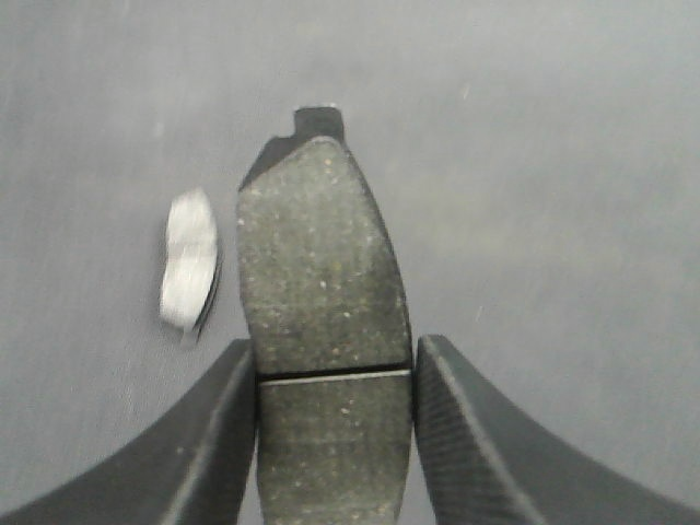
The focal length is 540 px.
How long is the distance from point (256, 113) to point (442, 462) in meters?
0.41

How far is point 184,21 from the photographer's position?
0.53 m

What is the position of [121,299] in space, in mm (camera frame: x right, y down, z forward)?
(-144, 40, 365)

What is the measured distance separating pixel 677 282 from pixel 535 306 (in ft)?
0.39

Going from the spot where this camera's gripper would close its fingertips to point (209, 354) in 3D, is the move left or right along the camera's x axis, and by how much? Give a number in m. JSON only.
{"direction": "left", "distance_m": 0.082}

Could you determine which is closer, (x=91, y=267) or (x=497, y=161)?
(x=91, y=267)

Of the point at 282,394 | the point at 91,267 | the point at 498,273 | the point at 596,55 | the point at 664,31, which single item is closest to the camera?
the point at 282,394

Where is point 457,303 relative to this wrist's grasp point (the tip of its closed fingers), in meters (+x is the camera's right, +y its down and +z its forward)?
(0.086, 0.016, 0.264)

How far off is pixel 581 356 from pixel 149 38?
1.504ft

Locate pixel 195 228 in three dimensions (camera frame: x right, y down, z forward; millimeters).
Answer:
(-100, -8, 384)

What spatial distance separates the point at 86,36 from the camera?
506 mm

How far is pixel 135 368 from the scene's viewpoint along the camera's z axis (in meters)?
0.34

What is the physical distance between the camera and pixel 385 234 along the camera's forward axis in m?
0.11

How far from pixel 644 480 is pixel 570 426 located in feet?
0.17

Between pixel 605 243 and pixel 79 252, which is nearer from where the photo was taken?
pixel 79 252

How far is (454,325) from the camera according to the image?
375mm

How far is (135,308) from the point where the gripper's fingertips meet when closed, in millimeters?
276

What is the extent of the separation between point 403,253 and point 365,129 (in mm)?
130

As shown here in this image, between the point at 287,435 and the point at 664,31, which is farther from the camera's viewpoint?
the point at 664,31

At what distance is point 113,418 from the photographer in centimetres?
32.4

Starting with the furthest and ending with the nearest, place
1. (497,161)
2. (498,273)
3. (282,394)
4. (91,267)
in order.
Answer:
(497,161)
(498,273)
(91,267)
(282,394)

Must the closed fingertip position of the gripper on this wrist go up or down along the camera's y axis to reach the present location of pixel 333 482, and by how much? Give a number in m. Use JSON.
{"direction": "down", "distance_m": 0.022}

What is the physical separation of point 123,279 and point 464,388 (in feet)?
1.07

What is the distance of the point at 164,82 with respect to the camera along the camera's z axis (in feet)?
1.58

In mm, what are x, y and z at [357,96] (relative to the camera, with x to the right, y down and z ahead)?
(19, -130, 493)

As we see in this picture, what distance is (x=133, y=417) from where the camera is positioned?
325mm

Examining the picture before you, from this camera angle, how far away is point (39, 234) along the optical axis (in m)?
0.39
